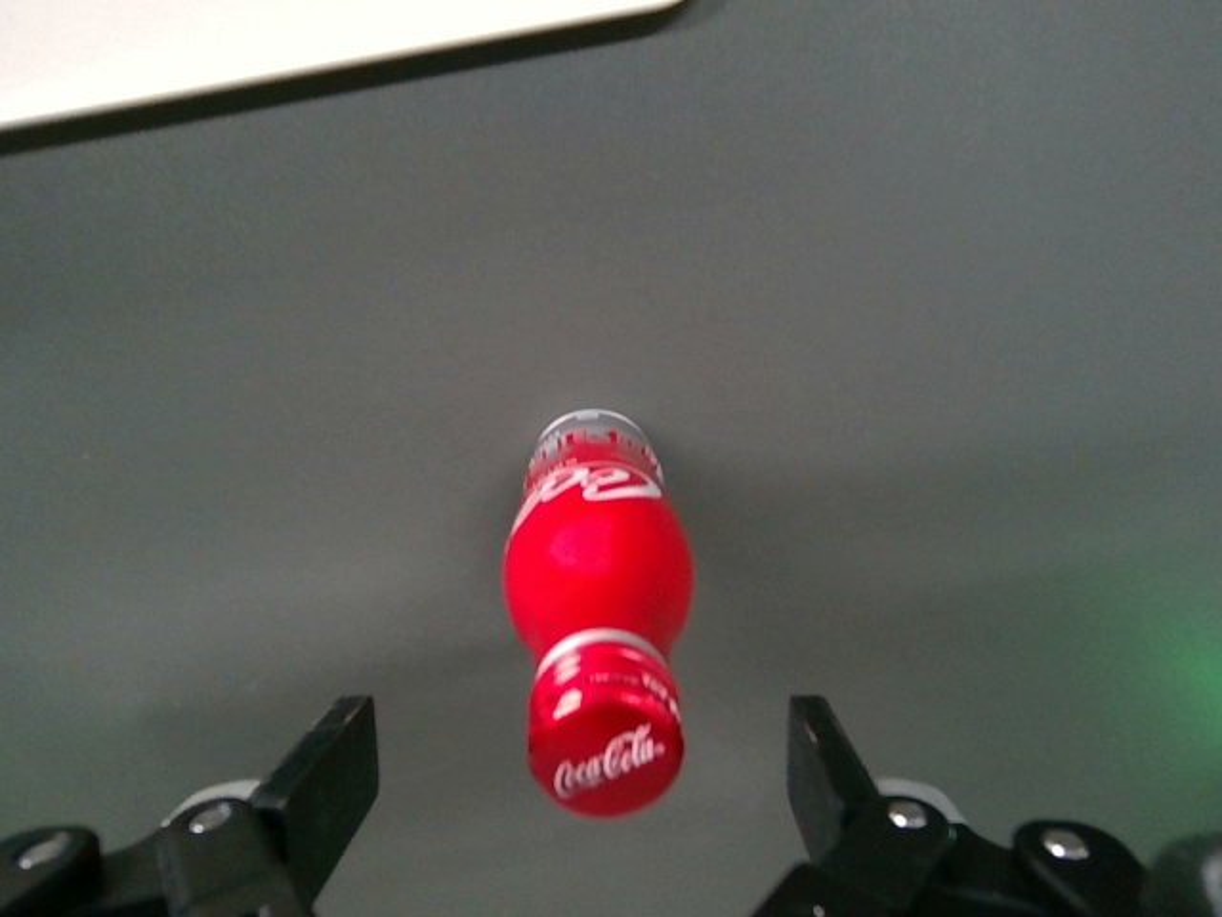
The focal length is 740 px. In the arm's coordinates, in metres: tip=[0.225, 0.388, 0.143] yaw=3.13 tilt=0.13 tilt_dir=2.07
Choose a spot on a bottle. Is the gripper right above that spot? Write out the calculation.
Bottle: at (598, 604)
Spot straight below the gripper: (573, 712)
Error right in the picture ~ 0.007 m
Error up in the picture ~ 0.013 m
Picture right, in the arm's axes = (cos(yaw), sin(yaw)) = (cos(3.13), sin(3.13)) = (-1.000, 0.012)
Picture up, in the arm's axes = (-sin(yaw), cos(yaw)) = (-0.012, -1.000)
Move = error right * picture right + error up * picture up = 0.007 * (-1.000, 0.012) + 0.013 * (-0.012, -1.000) = (-0.007, -0.013) m
New position = tip + move = (0.225, 0.388) + (-0.007, -0.013) = (0.218, 0.375) m
Length of the move = sqrt((-0.007)**2 + (-0.013)**2) = 0.015 m
Lined up (within 0.02 m)? 0.015 < 0.02, so yes
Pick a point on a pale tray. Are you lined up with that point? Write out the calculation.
Pale tray: at (287, 48)
Spot straight below the gripper: (573, 712)
Error right in the picture ~ -0.095 m
Error up in the picture ~ 0.170 m
Picture right, in the arm's axes = (cos(yaw), sin(yaw)) = (cos(3.13), sin(3.13)) = (-1.000, 0.012)
Picture up, in the arm's axes = (-sin(yaw), cos(yaw)) = (-0.012, -1.000)
Move = error right * picture right + error up * picture up = -0.095 * (-1.000, 0.012) + 0.170 * (-0.012, -1.000) = (0.093, -0.171) m
New position = tip + move = (0.225, 0.388) + (0.093, -0.171) = (0.318, 0.217) m
Length of the move = sqrt(0.093**2 + (-0.171)**2) = 0.195 m
Lined up (within 0.02 m)? 0.195 >= 0.02, so no
